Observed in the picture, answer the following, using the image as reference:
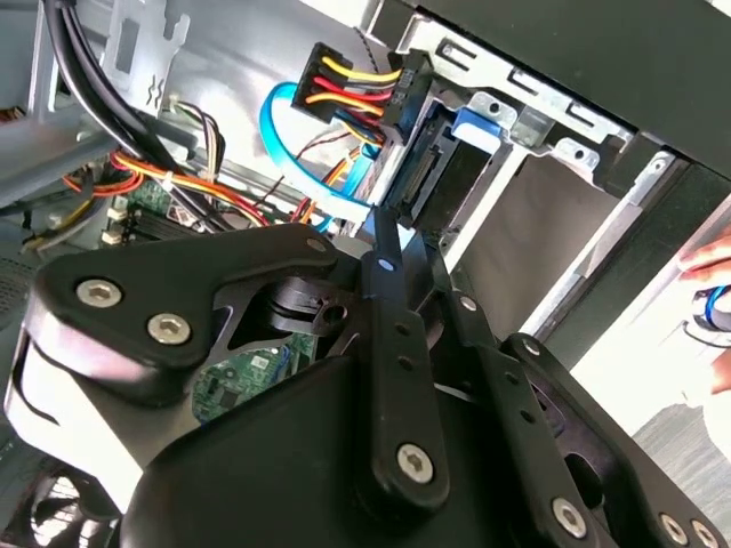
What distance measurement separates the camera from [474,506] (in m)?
0.069

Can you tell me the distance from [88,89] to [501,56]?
0.543ft

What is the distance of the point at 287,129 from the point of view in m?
0.314

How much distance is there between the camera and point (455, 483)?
0.072m

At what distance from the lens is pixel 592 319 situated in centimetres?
17.6

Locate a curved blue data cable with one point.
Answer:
[275,143]

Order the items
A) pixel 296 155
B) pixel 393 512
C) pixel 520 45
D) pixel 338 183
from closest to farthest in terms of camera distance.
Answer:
pixel 393 512, pixel 520 45, pixel 338 183, pixel 296 155

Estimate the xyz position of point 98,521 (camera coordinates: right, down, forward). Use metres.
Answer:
(-0.190, 0.179, 0.320)

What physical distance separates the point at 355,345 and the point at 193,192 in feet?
0.629

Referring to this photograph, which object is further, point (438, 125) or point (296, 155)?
point (296, 155)

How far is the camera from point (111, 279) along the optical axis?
7.5 centimetres

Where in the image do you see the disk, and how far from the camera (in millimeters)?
(428, 171), 172 millimeters

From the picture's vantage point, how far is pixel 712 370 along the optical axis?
16.26 inches

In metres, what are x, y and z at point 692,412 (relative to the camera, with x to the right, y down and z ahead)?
(1.145, 0.492, 1.557)

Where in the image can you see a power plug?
[411, 98]

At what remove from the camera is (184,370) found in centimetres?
6.8

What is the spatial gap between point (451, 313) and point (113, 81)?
0.233m

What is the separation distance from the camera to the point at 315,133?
31.4cm

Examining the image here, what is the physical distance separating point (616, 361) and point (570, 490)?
39.2cm

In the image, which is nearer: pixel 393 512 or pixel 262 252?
pixel 393 512
